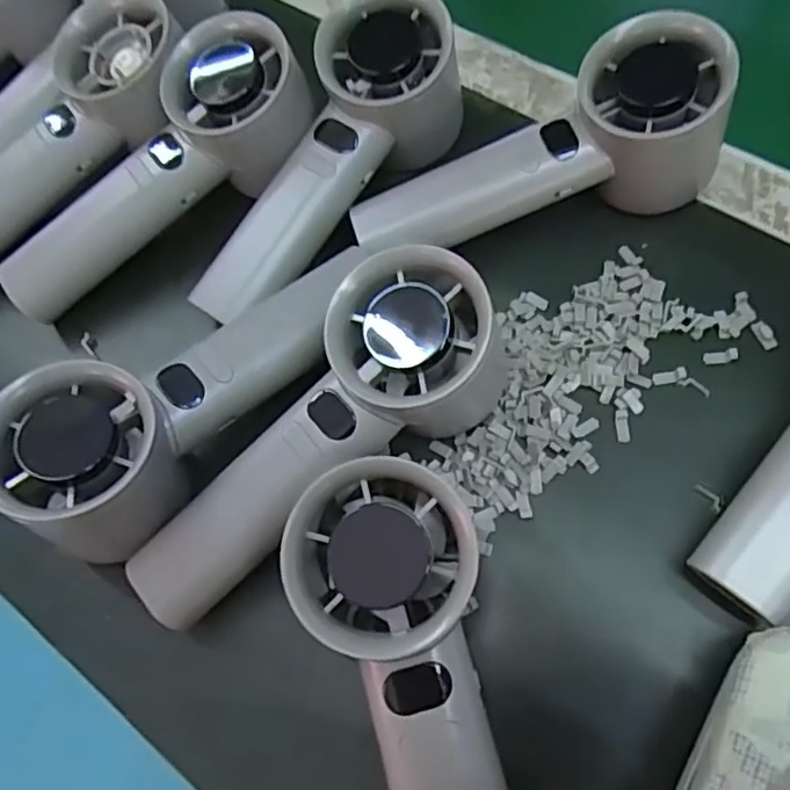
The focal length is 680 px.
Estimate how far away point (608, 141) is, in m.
0.263
